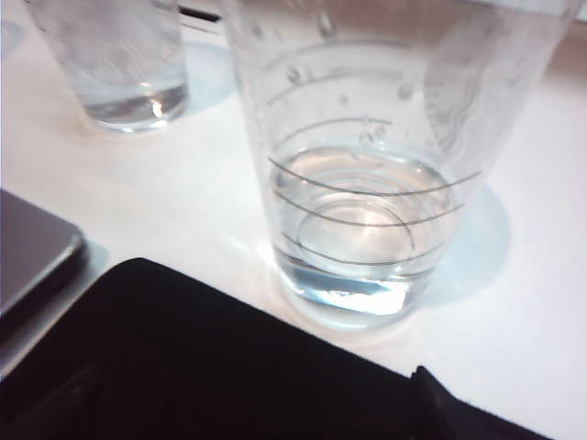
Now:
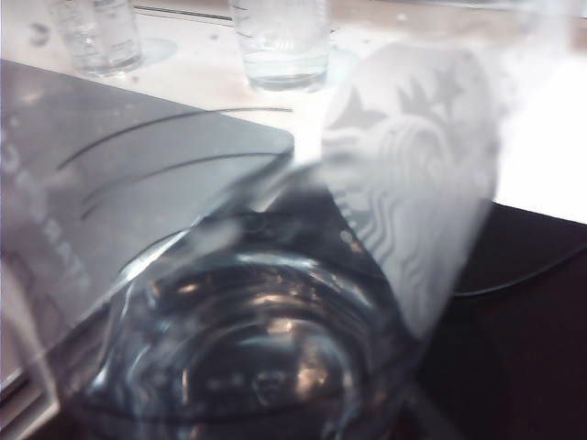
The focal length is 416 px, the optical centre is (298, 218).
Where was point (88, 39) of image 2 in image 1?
out of view
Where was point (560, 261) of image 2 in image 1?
out of view
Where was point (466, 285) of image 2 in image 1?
out of view
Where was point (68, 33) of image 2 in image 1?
out of view
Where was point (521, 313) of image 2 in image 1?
out of view
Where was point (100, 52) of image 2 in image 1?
out of view
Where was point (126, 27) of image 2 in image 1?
out of view
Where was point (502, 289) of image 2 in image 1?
out of view
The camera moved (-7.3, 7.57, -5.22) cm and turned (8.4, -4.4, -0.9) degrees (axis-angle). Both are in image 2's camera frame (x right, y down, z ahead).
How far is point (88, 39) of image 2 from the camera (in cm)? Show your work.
In image 1: out of view, so can't triangulate
Depth ≈ 34.8 cm
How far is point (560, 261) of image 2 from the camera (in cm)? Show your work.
In image 1: out of view, so can't triangulate
Depth ≈ 16.9 cm
